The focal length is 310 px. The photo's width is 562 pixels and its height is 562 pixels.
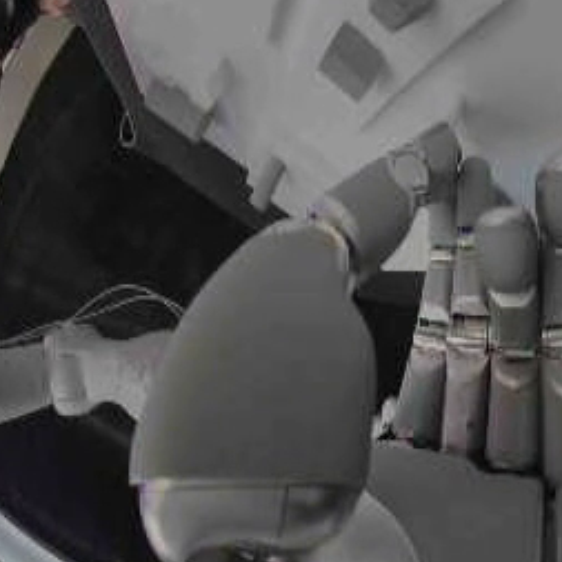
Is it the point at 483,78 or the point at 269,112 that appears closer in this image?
the point at 483,78

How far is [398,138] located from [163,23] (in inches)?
6.81

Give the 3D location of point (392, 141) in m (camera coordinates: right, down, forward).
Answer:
(0.063, -0.068, 0.161)

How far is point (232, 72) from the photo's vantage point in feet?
0.651

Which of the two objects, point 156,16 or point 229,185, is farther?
point 229,185

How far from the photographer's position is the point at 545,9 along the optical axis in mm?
52

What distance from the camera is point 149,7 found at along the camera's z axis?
6.81 inches

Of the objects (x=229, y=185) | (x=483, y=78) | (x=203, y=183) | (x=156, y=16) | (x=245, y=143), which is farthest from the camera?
(x=203, y=183)

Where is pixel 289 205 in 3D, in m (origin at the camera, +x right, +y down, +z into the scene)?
(0.008, -0.068, 0.337)

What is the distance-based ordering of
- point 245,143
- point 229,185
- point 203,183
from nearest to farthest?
1. point 245,143
2. point 229,185
3. point 203,183

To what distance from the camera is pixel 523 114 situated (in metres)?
0.087

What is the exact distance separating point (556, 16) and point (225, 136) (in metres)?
0.302

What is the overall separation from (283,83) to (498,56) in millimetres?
132

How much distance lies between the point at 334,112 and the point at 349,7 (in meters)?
0.073

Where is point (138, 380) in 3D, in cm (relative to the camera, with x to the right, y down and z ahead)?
(-20.1, 10.7, 39.9)

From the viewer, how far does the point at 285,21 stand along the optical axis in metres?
0.132

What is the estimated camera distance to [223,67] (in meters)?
0.194

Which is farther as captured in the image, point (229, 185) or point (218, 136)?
point (229, 185)

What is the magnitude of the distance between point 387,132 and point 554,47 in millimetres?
103

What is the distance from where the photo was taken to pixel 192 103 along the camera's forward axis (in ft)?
0.815

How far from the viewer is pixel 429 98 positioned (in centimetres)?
11.7

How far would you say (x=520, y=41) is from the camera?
6.6cm
